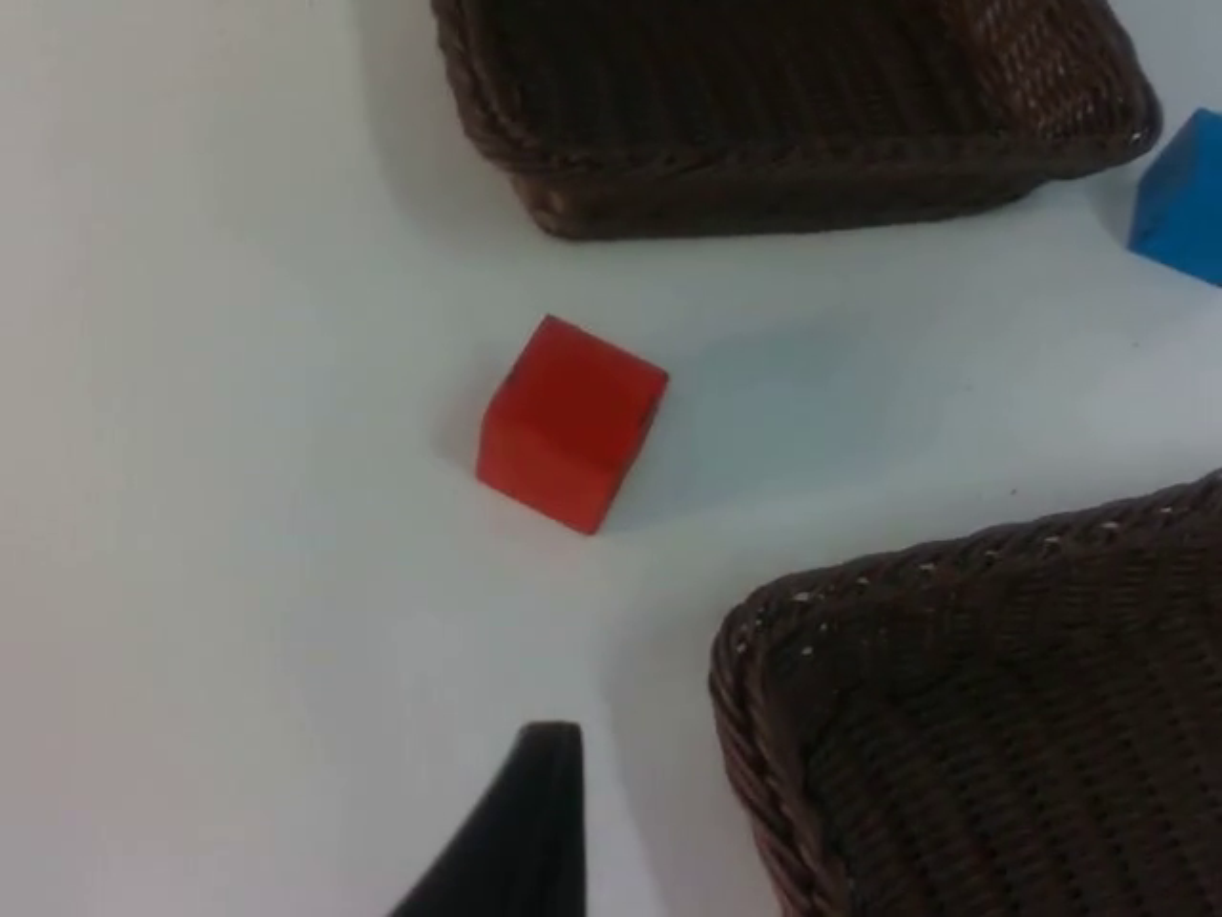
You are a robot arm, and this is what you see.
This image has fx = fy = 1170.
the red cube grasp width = 5.1 centimetres
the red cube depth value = 39.3 centimetres
